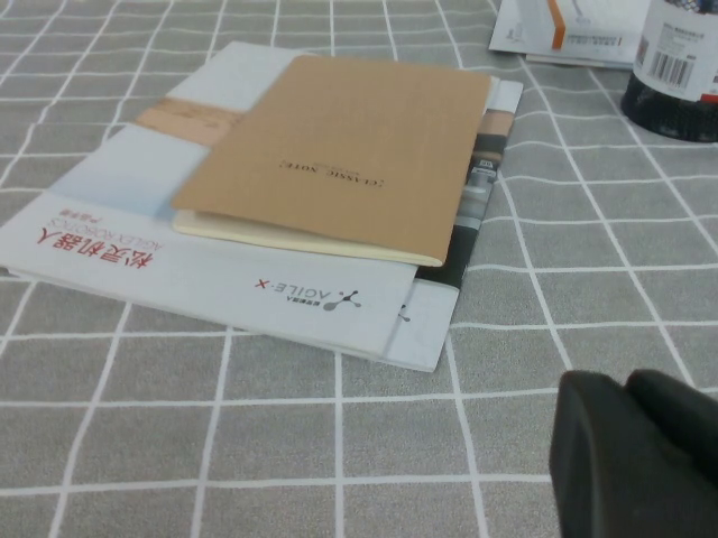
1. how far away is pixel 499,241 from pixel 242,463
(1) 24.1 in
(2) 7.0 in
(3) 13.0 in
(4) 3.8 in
2
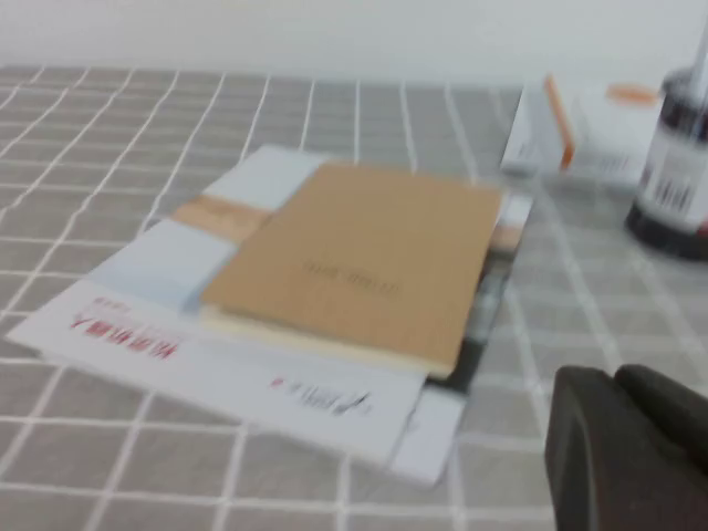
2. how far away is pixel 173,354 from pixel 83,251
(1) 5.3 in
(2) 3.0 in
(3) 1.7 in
1
